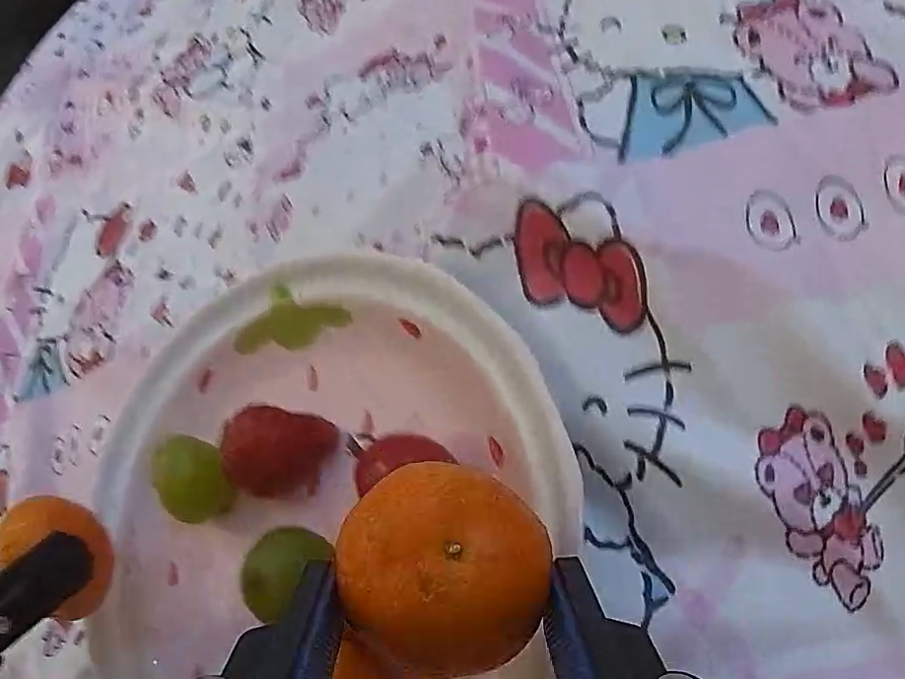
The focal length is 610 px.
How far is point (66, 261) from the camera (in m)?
0.312
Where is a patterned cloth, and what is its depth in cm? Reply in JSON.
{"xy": [820, 106], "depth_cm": 13.7}
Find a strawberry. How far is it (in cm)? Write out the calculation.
Pixel: (272, 453)
Edges: (221, 441), (322, 464)
Size in the image = sqrt((322 - 221)**2 + (464 - 441)**2) = 104 px
Real size ~ 3.5 cm
Depth = focal length * real size / size in the image = 610 * 3.5 / 104 = 20.5 cm
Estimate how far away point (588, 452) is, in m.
0.156
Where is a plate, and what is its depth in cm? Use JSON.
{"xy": [382, 346], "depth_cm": 19.7}
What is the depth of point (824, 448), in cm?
12.6
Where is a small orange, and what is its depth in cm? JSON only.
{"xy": [443, 556], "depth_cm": 10.6}
